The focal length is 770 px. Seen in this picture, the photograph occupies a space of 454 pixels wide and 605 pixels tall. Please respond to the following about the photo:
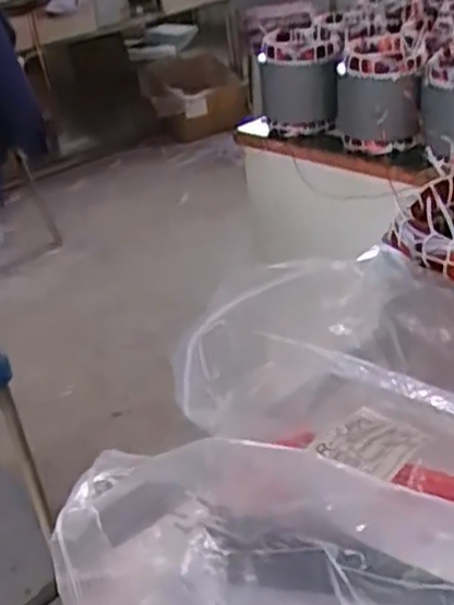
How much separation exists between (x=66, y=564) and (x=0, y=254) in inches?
98.84

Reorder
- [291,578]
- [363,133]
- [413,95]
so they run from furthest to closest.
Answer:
[363,133] → [413,95] → [291,578]

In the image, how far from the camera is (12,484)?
154.5 centimetres

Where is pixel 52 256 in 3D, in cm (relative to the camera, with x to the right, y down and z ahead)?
(-60.3, -15.6, 271.5)

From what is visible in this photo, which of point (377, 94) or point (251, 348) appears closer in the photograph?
point (251, 348)

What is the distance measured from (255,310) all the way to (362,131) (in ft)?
3.355

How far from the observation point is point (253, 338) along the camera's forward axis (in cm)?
52.1

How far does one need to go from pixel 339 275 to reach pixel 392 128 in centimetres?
96.2

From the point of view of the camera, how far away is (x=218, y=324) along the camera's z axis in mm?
512

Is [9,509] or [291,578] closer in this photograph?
[291,578]

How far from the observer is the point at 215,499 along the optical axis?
0.562m

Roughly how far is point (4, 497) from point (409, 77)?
3.594ft

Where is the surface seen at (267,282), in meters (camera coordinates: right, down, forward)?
(0.027, -0.013, 0.515)

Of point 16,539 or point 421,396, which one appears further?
point 16,539

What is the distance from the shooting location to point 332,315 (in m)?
0.534

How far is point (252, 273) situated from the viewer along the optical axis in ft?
1.709

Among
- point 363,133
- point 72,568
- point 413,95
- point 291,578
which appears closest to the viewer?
point 72,568

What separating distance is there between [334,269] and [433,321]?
109 millimetres

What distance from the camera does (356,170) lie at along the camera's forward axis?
139.5cm

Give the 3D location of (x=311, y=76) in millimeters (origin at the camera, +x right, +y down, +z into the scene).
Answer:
(163, -431, 1515)

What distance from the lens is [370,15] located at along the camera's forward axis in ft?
5.313

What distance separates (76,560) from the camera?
1.034 ft

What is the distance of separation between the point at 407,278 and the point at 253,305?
0.158 m
